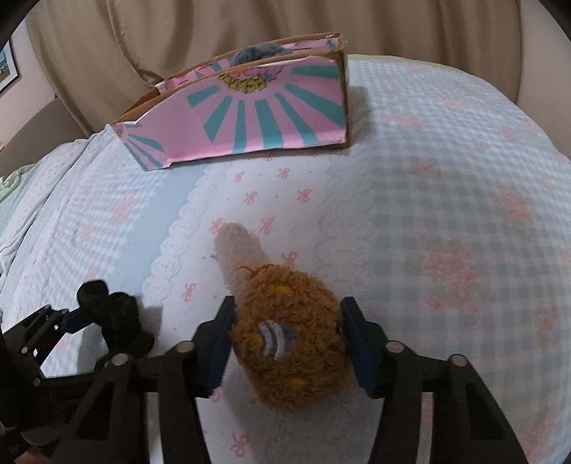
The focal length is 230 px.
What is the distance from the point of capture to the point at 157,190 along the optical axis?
0.789ft

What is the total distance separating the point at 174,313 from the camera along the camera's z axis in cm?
13.8

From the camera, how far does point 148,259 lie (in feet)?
0.579

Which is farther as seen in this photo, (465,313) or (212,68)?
(212,68)

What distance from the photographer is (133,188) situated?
0.869 ft

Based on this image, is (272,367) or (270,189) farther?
(270,189)

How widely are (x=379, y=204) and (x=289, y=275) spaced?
0.290 ft

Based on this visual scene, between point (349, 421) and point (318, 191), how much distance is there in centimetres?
15.2

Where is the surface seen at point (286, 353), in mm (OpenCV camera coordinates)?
(0, 50, 85)

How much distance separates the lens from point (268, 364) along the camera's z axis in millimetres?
84

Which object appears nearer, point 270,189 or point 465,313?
point 465,313

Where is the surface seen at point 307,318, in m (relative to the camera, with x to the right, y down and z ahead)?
(0.009, 0.036, 0.092)

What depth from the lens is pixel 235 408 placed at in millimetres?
92

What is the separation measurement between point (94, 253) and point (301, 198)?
0.825ft

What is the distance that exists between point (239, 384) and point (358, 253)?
0.102 m

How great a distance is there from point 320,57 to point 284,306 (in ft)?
0.539

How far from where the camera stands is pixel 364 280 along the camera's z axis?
12.1 centimetres

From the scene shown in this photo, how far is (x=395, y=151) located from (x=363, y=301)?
0.462ft

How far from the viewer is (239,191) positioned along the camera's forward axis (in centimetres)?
19.6

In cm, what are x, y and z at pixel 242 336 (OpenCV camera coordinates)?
(-1.8, 4.4, 8.9)

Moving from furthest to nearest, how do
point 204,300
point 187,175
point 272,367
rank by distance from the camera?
point 187,175 → point 204,300 → point 272,367

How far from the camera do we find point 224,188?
205 mm

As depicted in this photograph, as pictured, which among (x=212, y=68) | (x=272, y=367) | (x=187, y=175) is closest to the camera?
(x=272, y=367)
